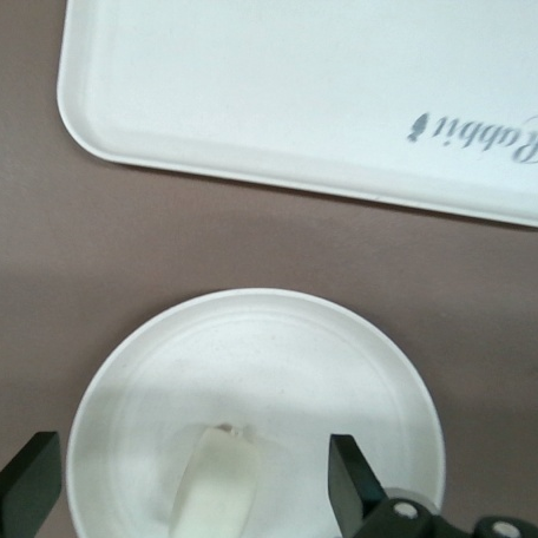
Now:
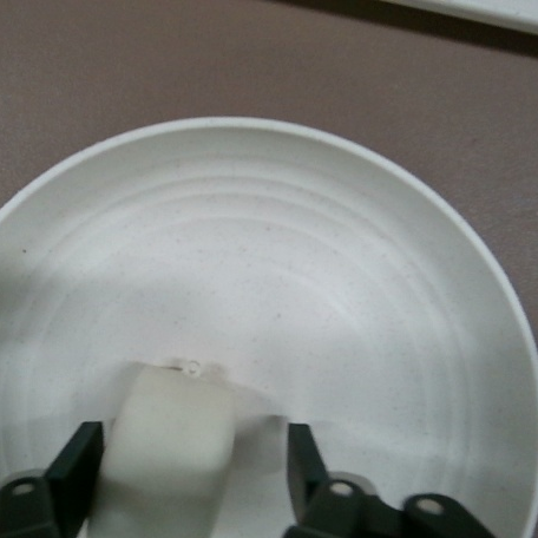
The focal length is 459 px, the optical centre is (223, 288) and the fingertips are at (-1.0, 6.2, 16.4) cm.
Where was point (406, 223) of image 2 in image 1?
[357, 335]
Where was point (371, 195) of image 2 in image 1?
[335, 320]
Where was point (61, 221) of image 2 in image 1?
[146, 345]
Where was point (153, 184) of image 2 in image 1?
[201, 319]
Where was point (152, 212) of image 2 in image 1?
[200, 333]
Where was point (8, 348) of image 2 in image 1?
[115, 422]
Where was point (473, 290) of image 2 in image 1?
[399, 374]
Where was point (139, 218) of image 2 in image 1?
[192, 337]
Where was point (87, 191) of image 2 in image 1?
[162, 328]
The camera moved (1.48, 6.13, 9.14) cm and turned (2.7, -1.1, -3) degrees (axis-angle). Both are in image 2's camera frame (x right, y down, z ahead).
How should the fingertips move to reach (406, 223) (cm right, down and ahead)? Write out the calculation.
In image 1: (357, 335)
Lens distortion: small
With the camera's turn undone = (357, 335) rotated by (-2.7, 1.1, 3) degrees = (364, 365)
Parallax in y = 365 − 223 = 142 px
Pixels from centre = 365 − 288 = 77 px
Depth = (focal length × move down − pixels from centre × move ahead) ÷ parallax = (459 × 6.13 − 77 × 9.14) ÷ 142 = (2813.67 − 703.78) ÷ 142 = 2109.89 ÷ 142 = 14.9 cm
Right of the camera = (x − centre x) × depth ÷ focal length = (406 − 223) × 14.9 ÷ 459 = 5.9 cm
Down from the camera = (y − centre y) × depth ÷ focal length = (223 − 288) × 14.9 ÷ 459 = -2.1 cm
From the fingertips = (right, down, depth) − fingertips = (5.9, -2.1, 14.9) − (-1.0, 6.2, 16.4) = (6.9, -8.3, -1.5) cm
Between the fingers? no
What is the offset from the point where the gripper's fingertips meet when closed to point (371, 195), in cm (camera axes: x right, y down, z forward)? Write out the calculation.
In image 1: (335, 320)
Lens distortion: small
With the camera's turn undone = (335, 320) rotated by (-2.7, 1.1, 3) degrees = (343, 348)
Parallax in y = 348 − 195 = 153 px
Pixels from centre = 348 − 288 = 60 px
Depth = (focal length × move down − pixels from centre × move ahead) ÷ parallax = (459 × 6.13 − 60 × 9.14) ÷ 153 = (2813.67 − 548.4) ÷ 153 = 2265.27 ÷ 153 = 14.8 cm
Right of the camera = (x − centre x) × depth ÷ focal length = (371 − 223) × 14.8 ÷ 459 = 4.8 cm
Down from the camera = (y − centre y) × depth ÷ focal length = (195 − 288) × 14.8 ÷ 459 = -3.0 cm
From the fingertips = (right, down, depth) − fingertips = (4.8, -3.0, 14.8) − (-1.0, 6.2, 16.4) = (5.8, -9.2, -1.6) cm
Between the fingers? no
